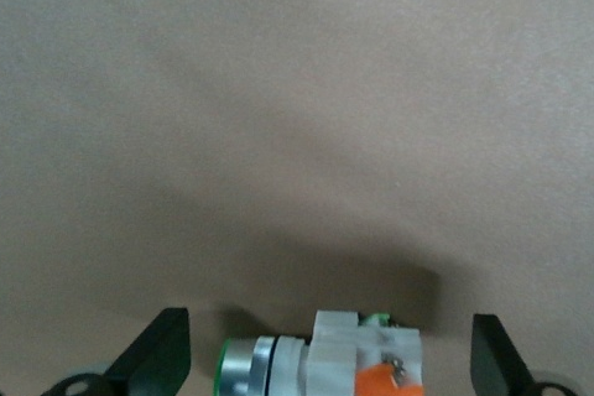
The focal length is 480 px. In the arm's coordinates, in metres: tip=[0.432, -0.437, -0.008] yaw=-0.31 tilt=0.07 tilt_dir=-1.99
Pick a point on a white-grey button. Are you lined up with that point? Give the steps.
White-grey button: pixel (333, 386)
Going straight down, the gripper lands at: (331, 342)
Error right in the picture ≈ 0.003 m
Error up in the picture ≈ 0.005 m, ignoring height (the point only appears below the landing spot because of the viewpoint)
Picture right, in the arm's axes = (cos(yaw), sin(yaw)) = (cos(-0.31), sin(-0.31)) = (0.952, -0.305)
Picture up, in the arm's axes = (-sin(yaw), cos(yaw)) = (0.305, 0.952)
Move = error right × picture right + error up × picture up = 0.003 × (0.952, -0.305) + 0.005 × (0.305, 0.952) = (0.004, 0.004) m
Target = tip + move = (0.432, -0.437) + (0.004, 0.004) = (0.436, -0.433) m
Length of the move = √(0.004² + 0.004²) = 0.006 m
Lined up (within 0.02 m)? 0.006 < 0.02, so yes
